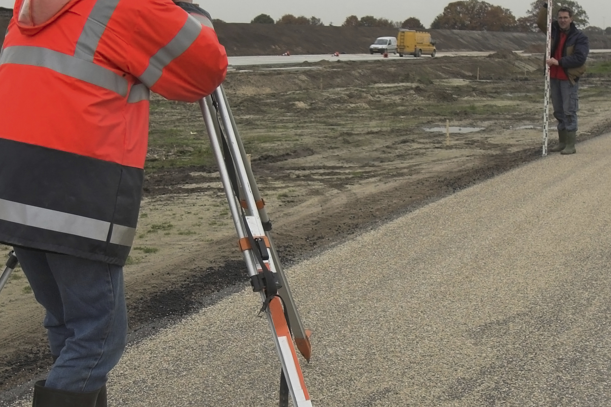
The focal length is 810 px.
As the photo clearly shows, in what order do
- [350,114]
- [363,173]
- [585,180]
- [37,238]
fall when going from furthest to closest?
[350,114] → [363,173] → [585,180] → [37,238]

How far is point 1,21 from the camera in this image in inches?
1781

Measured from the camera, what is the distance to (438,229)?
23.9 ft

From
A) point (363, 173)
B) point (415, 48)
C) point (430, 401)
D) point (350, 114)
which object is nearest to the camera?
point (430, 401)

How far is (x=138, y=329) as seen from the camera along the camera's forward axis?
4894mm

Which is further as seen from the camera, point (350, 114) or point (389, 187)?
point (350, 114)

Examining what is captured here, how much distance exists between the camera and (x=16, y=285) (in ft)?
20.2

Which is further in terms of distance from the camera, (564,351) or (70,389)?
(564,351)

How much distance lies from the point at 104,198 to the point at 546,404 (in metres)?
2.31

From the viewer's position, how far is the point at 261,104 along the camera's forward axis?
928 inches

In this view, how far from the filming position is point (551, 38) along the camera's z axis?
40.3 ft

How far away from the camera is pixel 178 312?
522cm

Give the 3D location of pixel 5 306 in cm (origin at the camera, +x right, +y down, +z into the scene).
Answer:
(-204, 71, 556)

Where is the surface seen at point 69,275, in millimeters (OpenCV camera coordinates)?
(-805, 247, 2781)

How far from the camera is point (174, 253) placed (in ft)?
22.9

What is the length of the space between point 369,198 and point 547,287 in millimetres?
3883

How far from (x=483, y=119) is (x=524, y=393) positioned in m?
16.3

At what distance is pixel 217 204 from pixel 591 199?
4049mm

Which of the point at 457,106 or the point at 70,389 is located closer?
the point at 70,389

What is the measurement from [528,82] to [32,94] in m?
36.6

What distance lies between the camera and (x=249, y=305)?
529 cm

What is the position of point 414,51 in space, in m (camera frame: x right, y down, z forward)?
(7.04, -9.78, 52.54)

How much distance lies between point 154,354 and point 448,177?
6.65 metres
